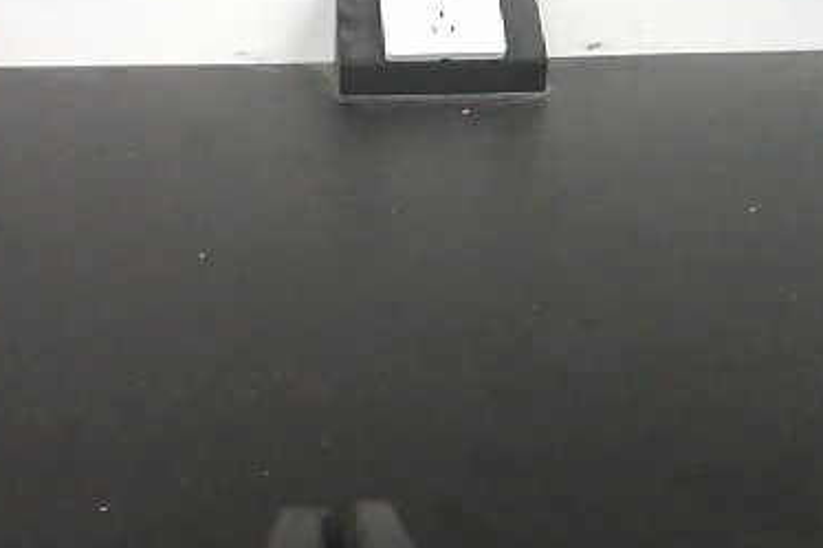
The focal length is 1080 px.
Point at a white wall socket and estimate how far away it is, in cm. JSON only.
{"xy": [441, 14], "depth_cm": 78.0}
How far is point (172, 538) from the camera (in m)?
0.355
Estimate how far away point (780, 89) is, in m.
0.775
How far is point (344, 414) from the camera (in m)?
0.417
